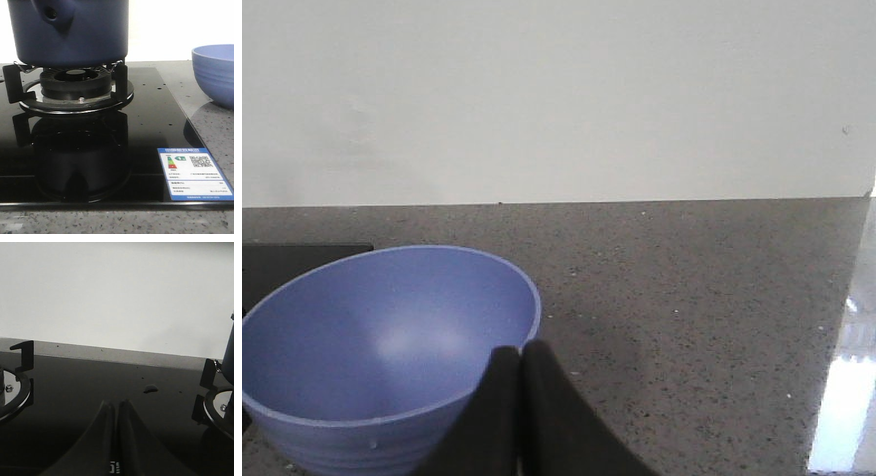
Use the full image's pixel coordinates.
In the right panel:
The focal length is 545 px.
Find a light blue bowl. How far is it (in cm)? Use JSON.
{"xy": [379, 359], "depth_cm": 32.9}
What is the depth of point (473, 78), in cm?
53.4
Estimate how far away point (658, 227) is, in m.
0.505
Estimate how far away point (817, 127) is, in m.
0.530
